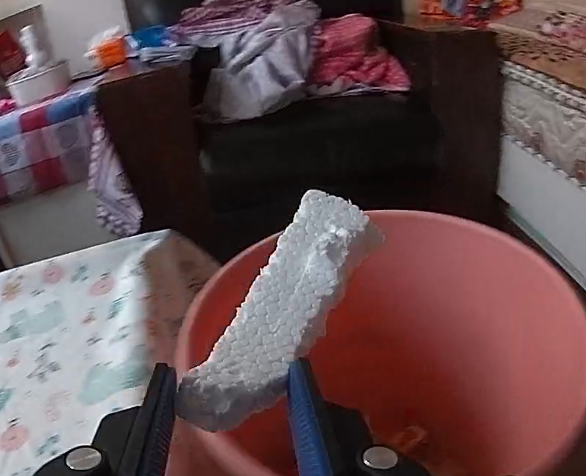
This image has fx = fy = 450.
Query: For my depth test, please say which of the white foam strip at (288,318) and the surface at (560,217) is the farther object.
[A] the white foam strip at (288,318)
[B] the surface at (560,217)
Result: [B] the surface at (560,217)
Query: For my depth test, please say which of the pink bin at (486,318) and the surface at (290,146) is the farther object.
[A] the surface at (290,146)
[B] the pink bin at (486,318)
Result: [A] the surface at (290,146)
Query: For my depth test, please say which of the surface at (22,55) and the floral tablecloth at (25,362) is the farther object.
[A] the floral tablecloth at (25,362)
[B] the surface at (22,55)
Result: [B] the surface at (22,55)
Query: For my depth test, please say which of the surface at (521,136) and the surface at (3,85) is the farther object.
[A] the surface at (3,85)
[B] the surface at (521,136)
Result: [A] the surface at (3,85)
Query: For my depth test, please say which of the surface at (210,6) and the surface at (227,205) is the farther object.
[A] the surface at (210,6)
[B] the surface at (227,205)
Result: [A] the surface at (210,6)
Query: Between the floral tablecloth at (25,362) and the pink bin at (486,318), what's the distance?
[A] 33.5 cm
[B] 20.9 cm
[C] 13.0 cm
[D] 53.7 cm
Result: [A] 33.5 cm
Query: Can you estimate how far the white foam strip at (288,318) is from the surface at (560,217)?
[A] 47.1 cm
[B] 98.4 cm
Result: [B] 98.4 cm
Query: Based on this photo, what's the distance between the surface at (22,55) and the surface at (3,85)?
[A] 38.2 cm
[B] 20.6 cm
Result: [B] 20.6 cm
